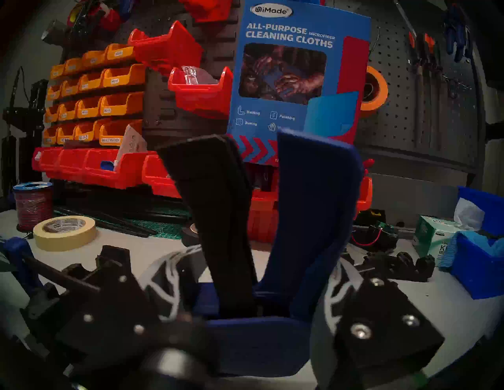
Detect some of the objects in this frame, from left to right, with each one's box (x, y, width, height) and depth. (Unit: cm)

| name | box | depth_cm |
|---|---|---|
| red plastic bin | [53, 148, 37, 35] | 38.4 |
| red plastic bin | [83, 149, 65, 40] | 36.5 |
| orange plastic bin | [100, 92, 44, 24] | 47.1 |
| orange plastic bin | [103, 64, 43, 23] | 42.9 |
| green cutting mat | [127, 220, 55, 20] | 38.5 |
| red plastic bin | [128, 21, 75, 55] | 34.3 |
| red plastic bin | [142, 154, 39, 44] | 34.9 |
| black plastic part | [158, 136, 99, 182] | 7.0 |
| red plastic bin | [168, 67, 65, 52] | 32.7 |
| red plastic bin | [179, 0, 53, 23] | 37.3 |
| black plastic part | [355, 252, 80, 30] | 26.5 |
| orange tape roll | [360, 66, 28, 52] | 36.4 |

